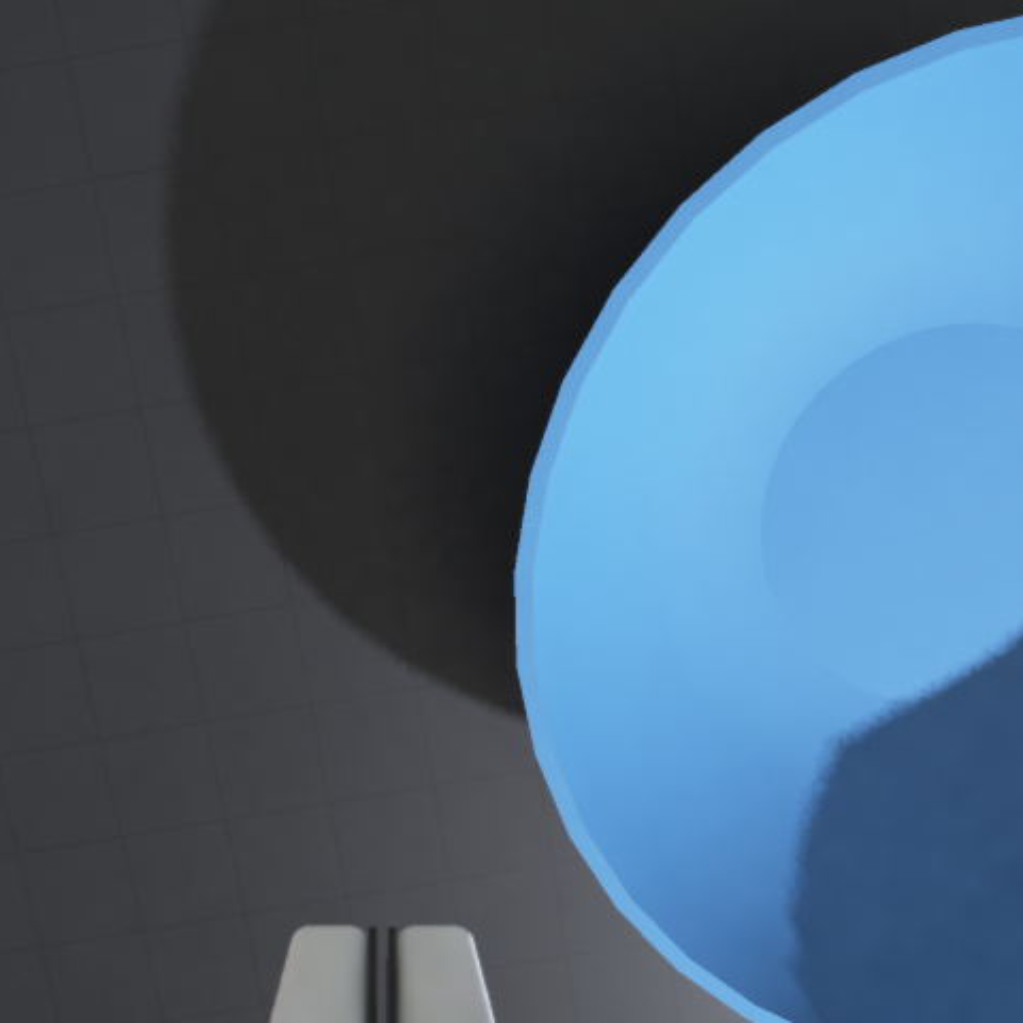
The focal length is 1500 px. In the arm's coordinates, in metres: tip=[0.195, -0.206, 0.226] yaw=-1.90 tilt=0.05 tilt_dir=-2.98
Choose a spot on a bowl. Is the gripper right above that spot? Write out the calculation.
Bowl: pixel (945, 542)
Going straight down, the gripper lands at: (361, 524)
Error right in the image ≈ 0.116 m
Error up in the image ≈ -0.004 m
Image right, in the arm's axes = (cos(yaw), sin(yaw)) = (cos(-1.90), sin(-1.90)) = (-0.323, -0.946)
Image up, in the arm's axes = (-sin(yaw), cos(yaw)) = (0.946, -0.323)
Move = error right · image right + error up · image up = 0.116 · (-0.323, -0.946) + (-0.004) · (0.946, -0.323) = (-0.041, -0.108) m
Goal = tip + move = (0.195, -0.206) + (-0.041, -0.108) = (0.154, -0.314) m
Length of the move = √((-0.041)² + (-0.108)²) = 0.116 m
Lined up (within 0.02 m)? 0.116 ≥ 0.02, so no
